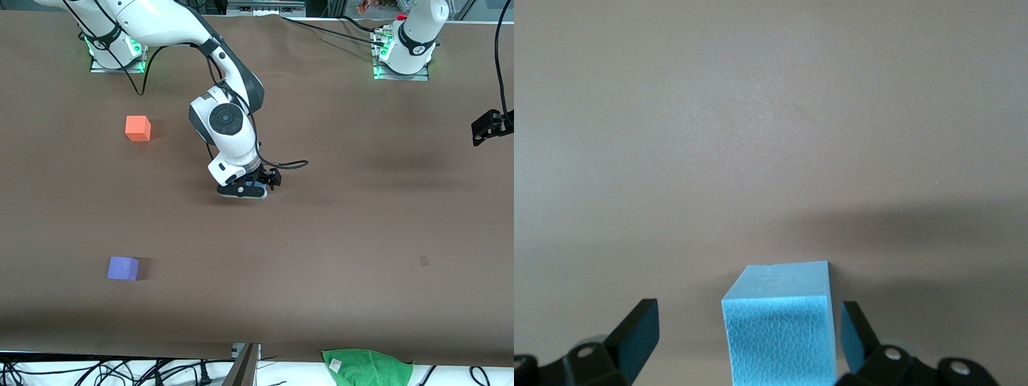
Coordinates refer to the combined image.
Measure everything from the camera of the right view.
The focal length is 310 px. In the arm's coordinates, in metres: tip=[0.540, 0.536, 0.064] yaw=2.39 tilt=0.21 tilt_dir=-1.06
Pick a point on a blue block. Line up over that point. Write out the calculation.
Blue block: pixel (779, 326)
Where the gripper would land: (752, 307)
Error right in the picture ≈ 0.015 m
Error up in the picture ≈ -0.008 m
Picture right, in the arm's axes = (cos(yaw), sin(yaw)) = (cos(2.39), sin(2.39)) = (-0.731, 0.683)
Picture up, in the arm's axes = (-sin(yaw), cos(yaw)) = (-0.683, -0.731)
Move = error right * picture right + error up * picture up = 0.015 * (-0.731, 0.683) + (-0.008) * (-0.683, -0.731) = (-0.006, 0.016) m
Goal = tip + move = (0.540, 0.536) + (-0.006, 0.016) = (0.534, 0.552) m
Length of the move = sqrt((-0.006)^2 + 0.016^2) = 0.017 m
Lined up to begin with (within 0.02 m)? 0.017 < 0.02, so yes
